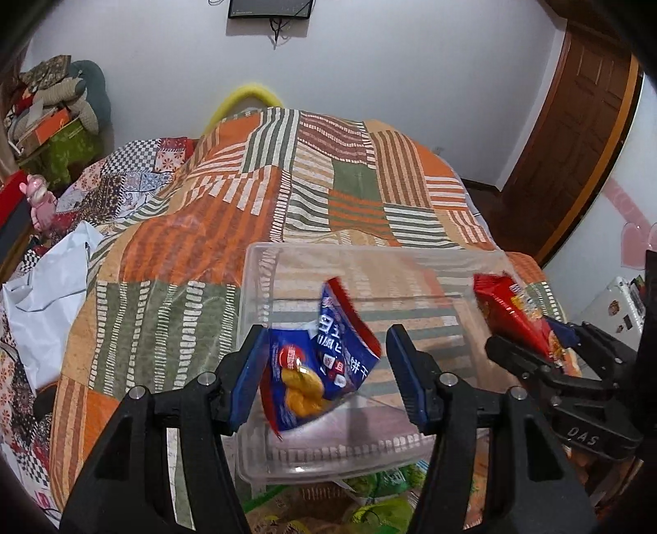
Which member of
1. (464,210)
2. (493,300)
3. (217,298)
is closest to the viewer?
(493,300)

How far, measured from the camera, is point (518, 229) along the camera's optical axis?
66.75 inches

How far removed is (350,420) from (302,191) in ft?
1.19

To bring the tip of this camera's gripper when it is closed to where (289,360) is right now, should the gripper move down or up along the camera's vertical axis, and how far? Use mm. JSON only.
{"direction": "down", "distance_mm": 21}

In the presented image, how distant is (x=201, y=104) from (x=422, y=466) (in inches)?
62.33

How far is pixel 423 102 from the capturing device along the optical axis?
129.4 centimetres

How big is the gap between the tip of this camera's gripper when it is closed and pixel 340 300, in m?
0.07

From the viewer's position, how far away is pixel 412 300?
0.869 feet

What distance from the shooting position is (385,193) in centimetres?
52.2

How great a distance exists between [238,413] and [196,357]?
15.3 centimetres

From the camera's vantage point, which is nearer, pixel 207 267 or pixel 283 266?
pixel 207 267

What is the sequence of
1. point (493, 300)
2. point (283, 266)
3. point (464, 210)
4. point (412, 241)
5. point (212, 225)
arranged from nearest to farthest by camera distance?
1. point (493, 300)
2. point (283, 266)
3. point (212, 225)
4. point (412, 241)
5. point (464, 210)

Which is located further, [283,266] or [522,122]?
[522,122]

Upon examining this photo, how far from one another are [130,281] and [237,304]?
0.13 meters

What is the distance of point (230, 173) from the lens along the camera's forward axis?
1.368 ft

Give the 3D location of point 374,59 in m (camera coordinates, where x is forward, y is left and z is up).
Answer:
(1.043, -0.252, 1.150)

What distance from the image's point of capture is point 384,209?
49.4 cm

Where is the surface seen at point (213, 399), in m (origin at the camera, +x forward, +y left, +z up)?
(0.065, 0.036, -0.042)

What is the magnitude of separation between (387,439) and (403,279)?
17.5 cm

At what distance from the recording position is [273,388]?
13.8 centimetres

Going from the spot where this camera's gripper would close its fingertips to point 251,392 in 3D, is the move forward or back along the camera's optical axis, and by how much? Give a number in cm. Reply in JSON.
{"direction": "back", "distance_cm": 4.9}

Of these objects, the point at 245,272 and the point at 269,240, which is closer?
the point at 245,272

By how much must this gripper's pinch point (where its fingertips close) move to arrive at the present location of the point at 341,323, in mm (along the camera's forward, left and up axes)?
(49, -9, -7)

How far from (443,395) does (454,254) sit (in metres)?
0.18

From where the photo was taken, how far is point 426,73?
112.4cm

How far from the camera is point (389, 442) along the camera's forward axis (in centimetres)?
16.2

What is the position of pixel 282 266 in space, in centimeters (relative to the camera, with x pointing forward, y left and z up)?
(26.6, 5.0, -0.1)
